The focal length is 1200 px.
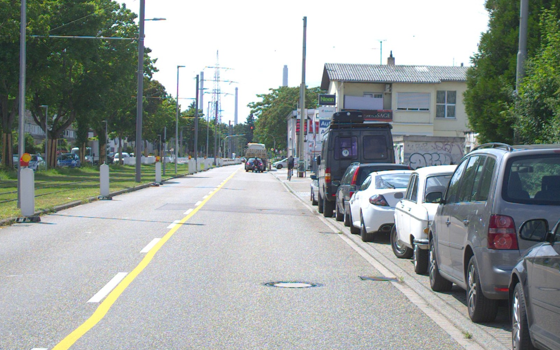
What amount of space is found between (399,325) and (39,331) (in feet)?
10.8

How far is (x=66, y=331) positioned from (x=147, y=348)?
119 centimetres

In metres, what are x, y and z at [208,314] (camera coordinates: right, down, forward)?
(-0.71, 1.37, 11.89)

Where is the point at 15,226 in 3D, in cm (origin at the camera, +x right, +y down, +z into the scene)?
(-542, 105, 2469)

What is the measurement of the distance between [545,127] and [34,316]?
2672 cm

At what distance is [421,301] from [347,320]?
182cm

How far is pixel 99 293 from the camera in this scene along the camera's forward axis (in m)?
13.5

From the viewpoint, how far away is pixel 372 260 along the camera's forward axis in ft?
61.0

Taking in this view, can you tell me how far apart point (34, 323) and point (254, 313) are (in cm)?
218

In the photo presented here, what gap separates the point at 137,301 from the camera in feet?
41.9

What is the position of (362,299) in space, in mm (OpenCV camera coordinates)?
(898, 1353, 13094)

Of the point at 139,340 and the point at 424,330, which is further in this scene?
the point at 424,330

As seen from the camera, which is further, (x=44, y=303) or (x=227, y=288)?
(x=227, y=288)

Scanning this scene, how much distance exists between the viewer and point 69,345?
1021 centimetres

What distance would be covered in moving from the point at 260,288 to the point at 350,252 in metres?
5.82

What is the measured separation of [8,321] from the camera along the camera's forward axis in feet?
36.7

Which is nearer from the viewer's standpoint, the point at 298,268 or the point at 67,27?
the point at 298,268

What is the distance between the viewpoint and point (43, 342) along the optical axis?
10.0 metres

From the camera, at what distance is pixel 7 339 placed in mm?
10202

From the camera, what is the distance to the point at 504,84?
39.5 meters

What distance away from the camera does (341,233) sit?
25.6 m

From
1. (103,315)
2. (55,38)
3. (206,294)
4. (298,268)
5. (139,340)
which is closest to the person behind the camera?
(139,340)

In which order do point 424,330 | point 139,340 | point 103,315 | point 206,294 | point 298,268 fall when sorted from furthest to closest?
point 298,268, point 206,294, point 103,315, point 424,330, point 139,340
